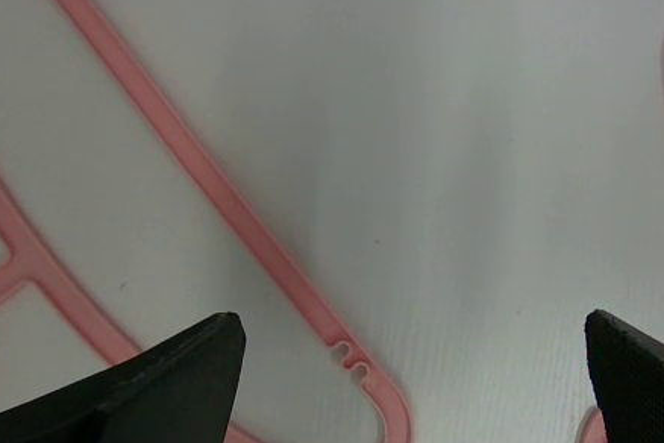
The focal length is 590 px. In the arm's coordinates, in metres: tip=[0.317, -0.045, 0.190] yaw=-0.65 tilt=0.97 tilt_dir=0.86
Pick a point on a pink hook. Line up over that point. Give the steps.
Pink hook: at (31, 264)
Going straight down, the gripper lands at: (384, 318)
Offset right in the picture ≈ -0.186 m
Offset up in the picture ≈ 0.028 m
Picture right, in the arm's axes = (cos(yaw), sin(yaw)) = (cos(-0.65), sin(-0.65)) = (0.796, -0.605)
Picture up, in the arm's axes = (-sin(yaw), cos(yaw)) = (0.605, 0.796)
Move = offset right * picture right + offset up * picture up = -0.186 * (0.796, -0.605) + 0.028 * (0.605, 0.796) = (-0.131, 0.135) m
Target = tip + move = (0.317, -0.045) + (-0.131, 0.135) = (0.186, 0.090) m
Distance to move = sqrt((-0.131)^2 + 0.135^2) = 0.188 m
Already lined up (within 0.02 m)? 0.188 >= 0.02, so no
